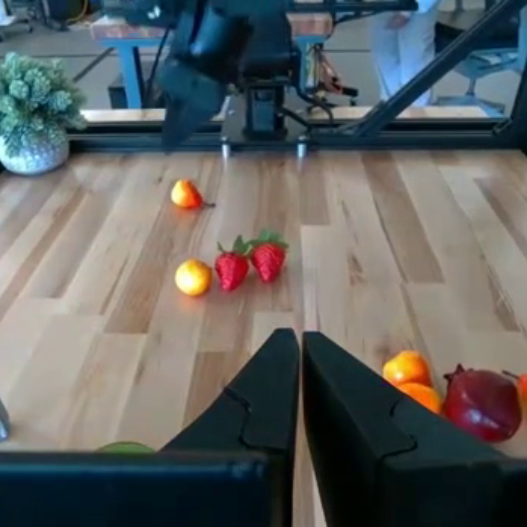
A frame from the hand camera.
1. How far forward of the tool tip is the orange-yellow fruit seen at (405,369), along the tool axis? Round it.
20 cm
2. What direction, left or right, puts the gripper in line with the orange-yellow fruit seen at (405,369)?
Right
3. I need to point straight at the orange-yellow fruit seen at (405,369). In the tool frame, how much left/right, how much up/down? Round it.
Right: 10 cm, down: 12 cm
